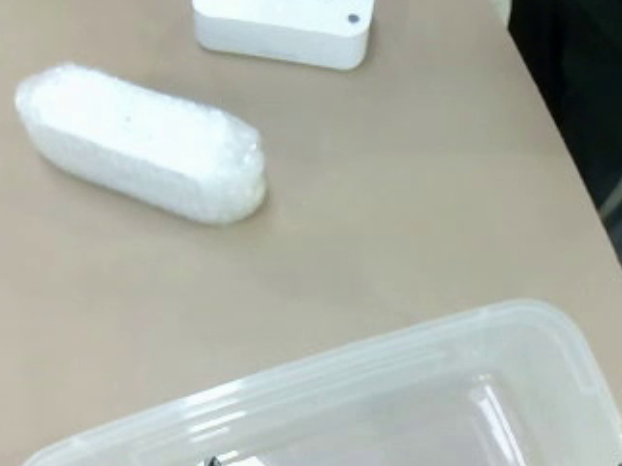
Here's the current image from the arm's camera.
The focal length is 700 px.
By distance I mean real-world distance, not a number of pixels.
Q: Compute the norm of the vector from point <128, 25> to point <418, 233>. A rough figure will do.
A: 29 cm
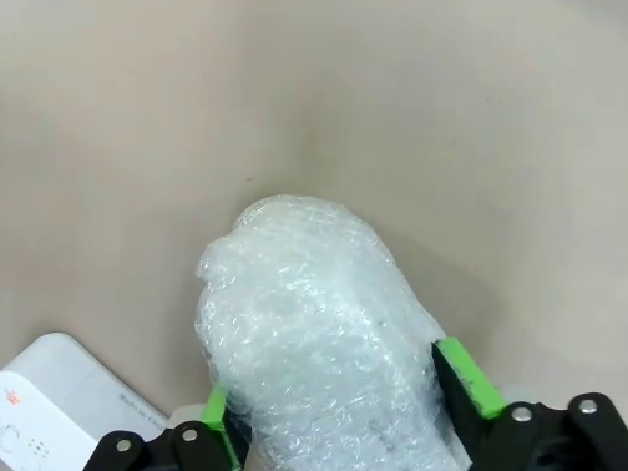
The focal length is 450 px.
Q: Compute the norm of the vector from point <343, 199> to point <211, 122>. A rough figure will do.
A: 6 cm
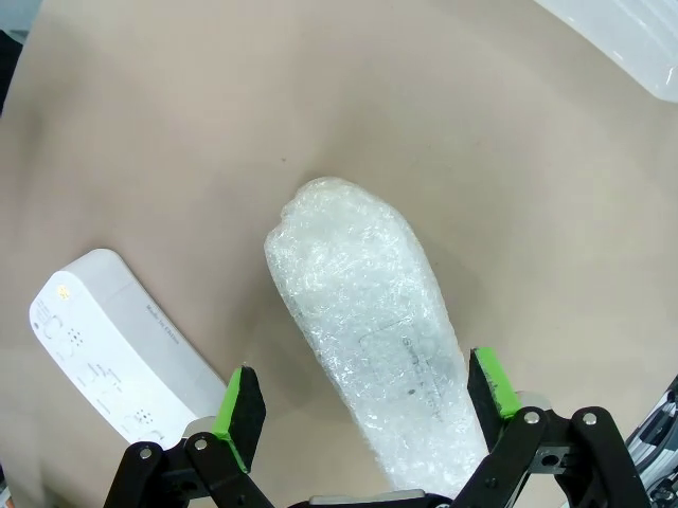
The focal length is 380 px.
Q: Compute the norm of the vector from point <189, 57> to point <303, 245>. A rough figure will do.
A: 14 cm
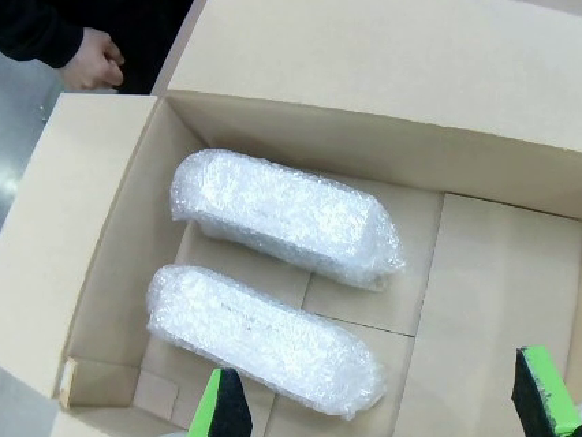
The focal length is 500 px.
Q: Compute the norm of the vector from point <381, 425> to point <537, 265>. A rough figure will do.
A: 18 cm
